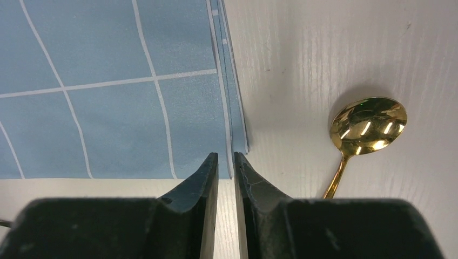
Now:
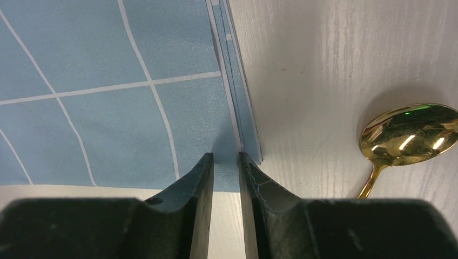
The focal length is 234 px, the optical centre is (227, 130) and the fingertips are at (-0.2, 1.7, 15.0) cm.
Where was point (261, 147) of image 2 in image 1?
[248, 139]
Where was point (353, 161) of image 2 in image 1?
[326, 151]
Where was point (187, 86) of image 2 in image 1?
[187, 82]
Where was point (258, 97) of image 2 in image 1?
[247, 94]
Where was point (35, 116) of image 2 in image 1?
[40, 108]
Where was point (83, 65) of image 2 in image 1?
[94, 61]
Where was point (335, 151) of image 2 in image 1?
[311, 142]
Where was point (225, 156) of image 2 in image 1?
[216, 147]
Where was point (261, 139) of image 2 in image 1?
[249, 131]
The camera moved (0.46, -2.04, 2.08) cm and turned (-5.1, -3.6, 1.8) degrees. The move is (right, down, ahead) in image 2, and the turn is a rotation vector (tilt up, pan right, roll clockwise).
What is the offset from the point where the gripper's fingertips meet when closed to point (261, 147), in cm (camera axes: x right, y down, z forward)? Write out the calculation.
Match in image 1: (248, 139)
Lens distortion: small
Without the rotation = (248, 139) rotated by (5.1, 3.6, -1.8) degrees = (263, 117)
Parallax in y = 117 - 147 = -30 px
Pixels from centre = 117 - 130 = -13 px
Depth = (focal length × move down - pixels from centre × move ahead) / parallax = (234 × (-2.04) - (-13) × 2.08) / (-30) = (-477.36 - (-27.04)) / (-30) = -450.32 / (-30) = 15.0 cm
Right of the camera = (x - centre x) × depth / focal length = (261 - 227) × 15.0 / 234 = 2.2 cm
Down from the camera = (y - centre y) × depth / focal length = (147 - 130) × 15.0 / 234 = 1.1 cm
Offset = (right, down, depth) - fingertips = (2.2, 1.1, 15.0) - (-0.2, 1.7, 15.0) = (2.4, -0.6, 0.0) cm
Between the fingers? maybe
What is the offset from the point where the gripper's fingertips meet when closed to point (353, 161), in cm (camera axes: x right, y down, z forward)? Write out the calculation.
Match in image 1: (326, 151)
Lens distortion: small
Without the rotation = (326, 151) rotated by (5.1, 3.6, -1.8) degrees = (344, 127)
Parallax in y = 127 - 161 = -34 px
Pixels from centre = 127 - 130 = -3 px
Depth = (focal length × move down - pixels from centre × move ahead) / parallax = (234 × (-2.04) - (-3) × 2.08) / (-34) = (-477.36 - (-6.24)) / (-34) = -471.12 / (-34) = 13.9 cm
Right of the camera = (x - centre x) × depth / focal length = (353 - 227) × 13.9 / 234 = 7.5 cm
Down from the camera = (y - centre y) × depth / focal length = (161 - 130) × 13.9 / 234 = 1.8 cm
Offset = (right, down, depth) - fingertips = (7.5, 1.8, 13.9) - (-0.2, 1.7, 15.0) = (7.7, 0.1, -1.1) cm
Between the fingers? no
